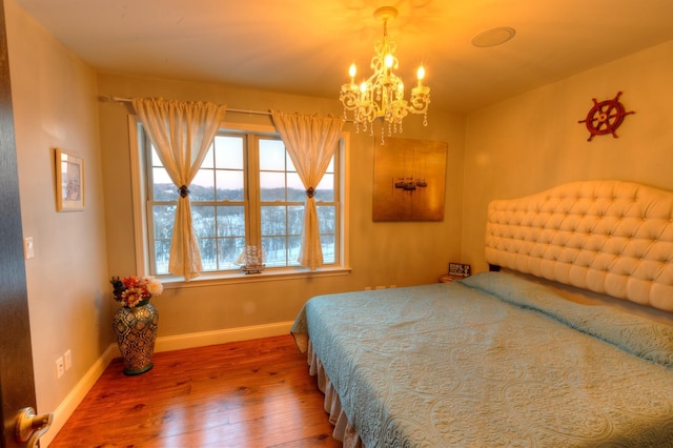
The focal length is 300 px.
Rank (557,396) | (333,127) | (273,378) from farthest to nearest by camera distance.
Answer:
(333,127) → (273,378) → (557,396)

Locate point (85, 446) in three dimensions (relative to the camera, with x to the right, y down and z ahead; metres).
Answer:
(-1.44, 1.28, 1.75)

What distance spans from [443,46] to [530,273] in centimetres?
210

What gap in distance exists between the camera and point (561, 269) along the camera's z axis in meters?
2.46

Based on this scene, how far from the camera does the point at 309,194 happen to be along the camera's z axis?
3.07 meters

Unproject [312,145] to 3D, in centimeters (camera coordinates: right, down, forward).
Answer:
(-23, -78, 302)

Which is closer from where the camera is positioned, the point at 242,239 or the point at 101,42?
the point at 101,42

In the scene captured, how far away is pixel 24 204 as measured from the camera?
5.36 ft

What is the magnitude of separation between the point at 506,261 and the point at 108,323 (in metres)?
3.67

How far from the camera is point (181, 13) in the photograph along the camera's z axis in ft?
5.64

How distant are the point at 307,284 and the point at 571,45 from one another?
9.44 feet

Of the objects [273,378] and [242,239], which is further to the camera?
[242,239]

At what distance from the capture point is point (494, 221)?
3.10 m

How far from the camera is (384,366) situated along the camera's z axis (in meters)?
1.54

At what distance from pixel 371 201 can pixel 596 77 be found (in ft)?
6.84

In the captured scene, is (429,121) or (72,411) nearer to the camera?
(72,411)

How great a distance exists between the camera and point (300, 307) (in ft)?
10.5

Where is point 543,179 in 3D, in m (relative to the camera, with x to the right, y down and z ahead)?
(1.86, -0.40, 2.74)

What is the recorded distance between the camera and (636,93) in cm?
210

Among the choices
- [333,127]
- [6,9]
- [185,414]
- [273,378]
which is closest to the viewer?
[6,9]

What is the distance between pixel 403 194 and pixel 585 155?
160cm

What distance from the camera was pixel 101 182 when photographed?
2.55 metres

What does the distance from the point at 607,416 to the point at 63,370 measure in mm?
2930
